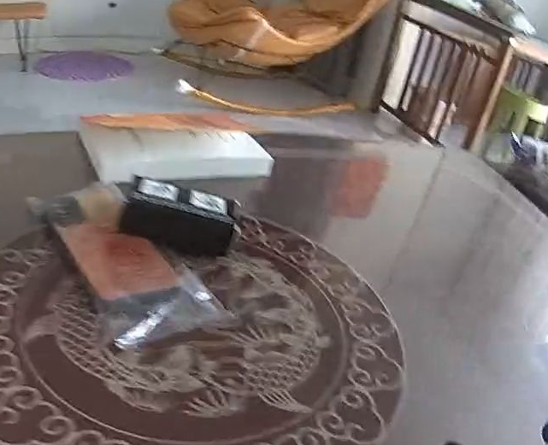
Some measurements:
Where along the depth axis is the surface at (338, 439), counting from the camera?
It's about 33.4 cm away.
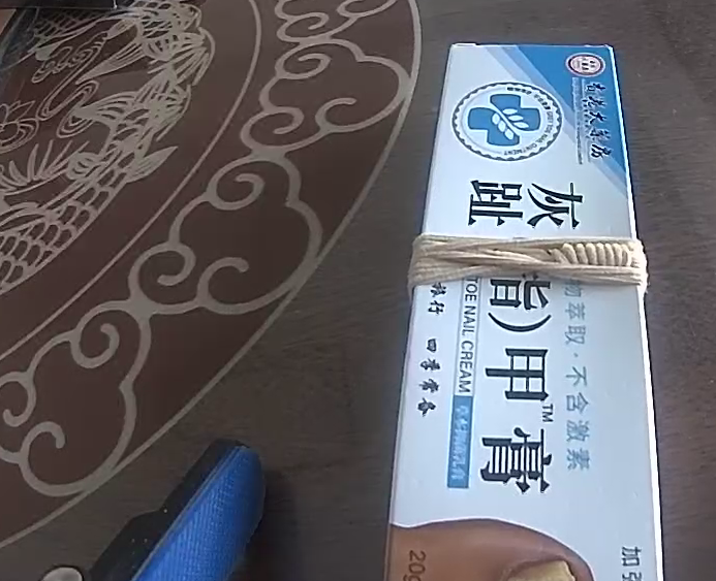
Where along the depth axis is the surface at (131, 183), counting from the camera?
It's about 18.2 cm away.
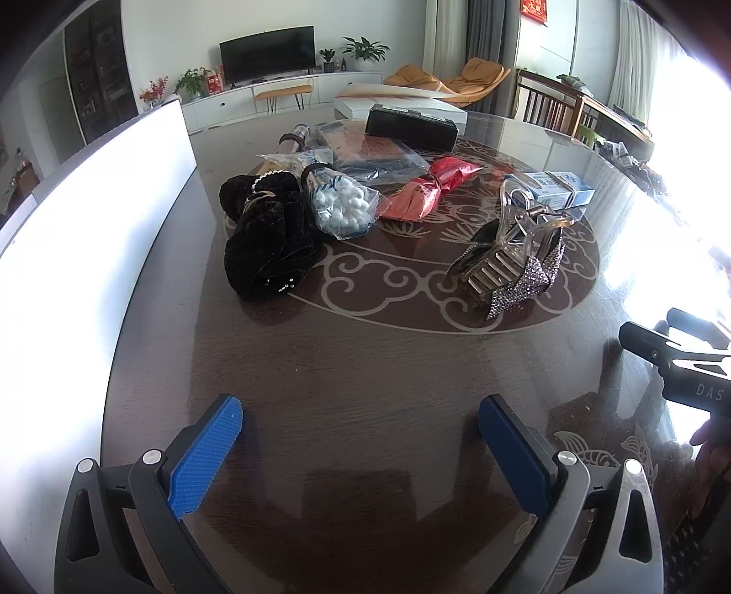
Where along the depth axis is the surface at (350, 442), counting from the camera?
It's about 10.7 cm away.
